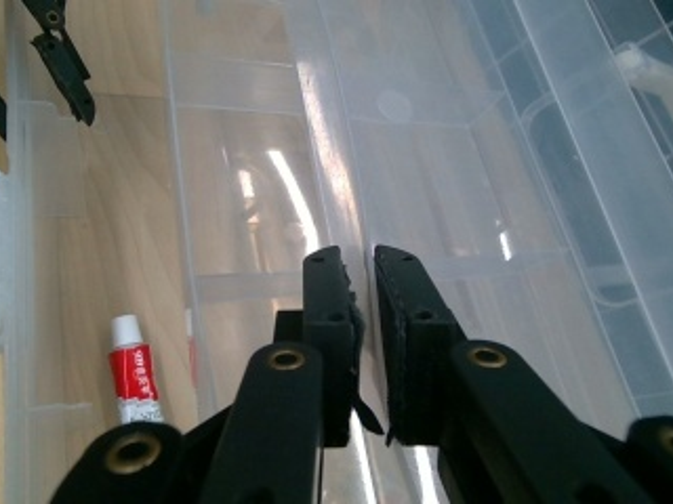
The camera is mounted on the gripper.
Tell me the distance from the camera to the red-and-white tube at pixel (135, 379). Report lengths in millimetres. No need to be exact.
226 mm
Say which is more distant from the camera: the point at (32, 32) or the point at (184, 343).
the point at (184, 343)
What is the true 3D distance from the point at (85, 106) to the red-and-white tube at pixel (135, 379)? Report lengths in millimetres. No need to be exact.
135 mm
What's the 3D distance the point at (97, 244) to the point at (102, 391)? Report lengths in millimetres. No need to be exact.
85 mm
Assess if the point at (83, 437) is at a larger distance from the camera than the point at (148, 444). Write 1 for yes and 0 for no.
1
